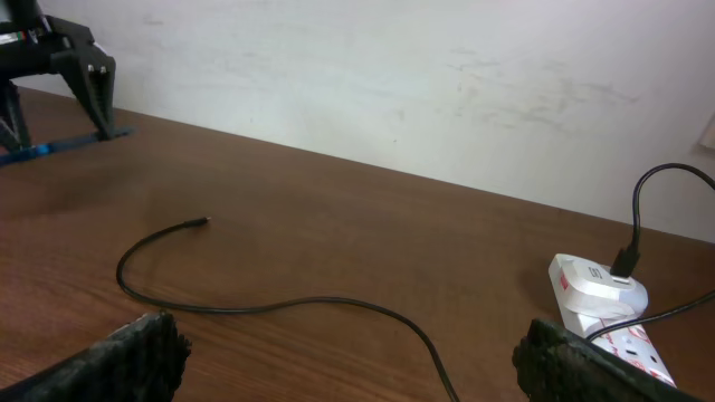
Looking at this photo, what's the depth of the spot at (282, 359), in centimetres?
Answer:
28.1 cm.
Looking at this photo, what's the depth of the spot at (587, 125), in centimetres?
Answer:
53.1 cm.
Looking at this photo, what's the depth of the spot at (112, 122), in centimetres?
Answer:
34.9 cm.
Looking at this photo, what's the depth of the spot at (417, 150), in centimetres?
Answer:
61.0 cm.
